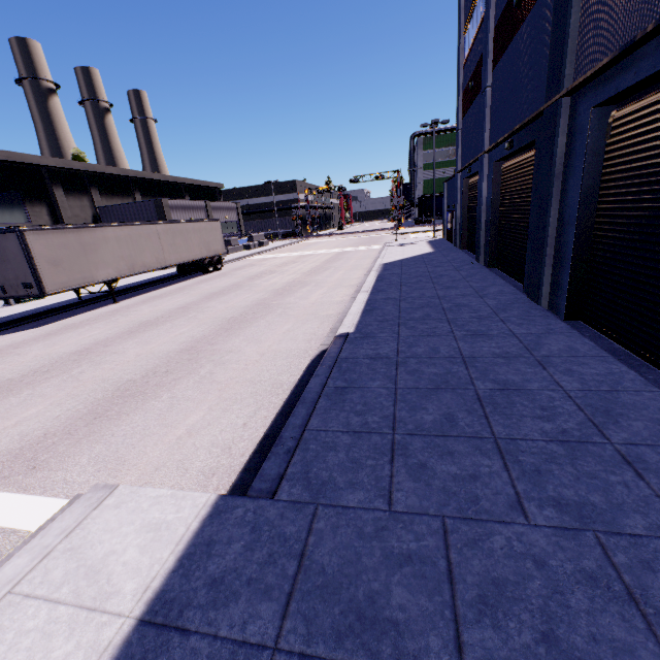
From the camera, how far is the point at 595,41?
6430mm

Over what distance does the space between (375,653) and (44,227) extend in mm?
18213

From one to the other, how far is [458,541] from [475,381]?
310 centimetres

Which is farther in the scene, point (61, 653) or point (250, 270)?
point (250, 270)

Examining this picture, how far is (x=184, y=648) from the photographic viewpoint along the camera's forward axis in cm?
238

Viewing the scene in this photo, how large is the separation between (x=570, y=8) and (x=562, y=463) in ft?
30.4

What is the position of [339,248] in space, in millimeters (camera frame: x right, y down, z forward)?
(1070, -8952, 36031)

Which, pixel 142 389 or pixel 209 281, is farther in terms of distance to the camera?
pixel 209 281

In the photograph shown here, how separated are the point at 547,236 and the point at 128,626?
34.0ft

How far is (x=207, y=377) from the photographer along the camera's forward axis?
24.2 feet

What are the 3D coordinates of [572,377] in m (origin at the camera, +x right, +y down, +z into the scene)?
(3.91, 0.77, 5.32)

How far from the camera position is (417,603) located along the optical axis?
2492mm

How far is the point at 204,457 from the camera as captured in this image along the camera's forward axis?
4.79 metres

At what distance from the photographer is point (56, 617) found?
8.74 feet

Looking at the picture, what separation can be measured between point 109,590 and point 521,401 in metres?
5.24

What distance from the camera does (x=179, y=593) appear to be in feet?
9.00

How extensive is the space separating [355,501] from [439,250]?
22199 mm

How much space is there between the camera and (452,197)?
2633 cm

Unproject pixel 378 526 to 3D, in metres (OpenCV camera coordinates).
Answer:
(0.47, 1.87, 3.14)

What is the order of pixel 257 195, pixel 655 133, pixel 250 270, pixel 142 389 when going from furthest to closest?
pixel 257 195 → pixel 250 270 → pixel 142 389 → pixel 655 133

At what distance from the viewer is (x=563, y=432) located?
4117 mm

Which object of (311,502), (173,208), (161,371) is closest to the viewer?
(311,502)

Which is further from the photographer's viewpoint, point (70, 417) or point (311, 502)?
point (70, 417)
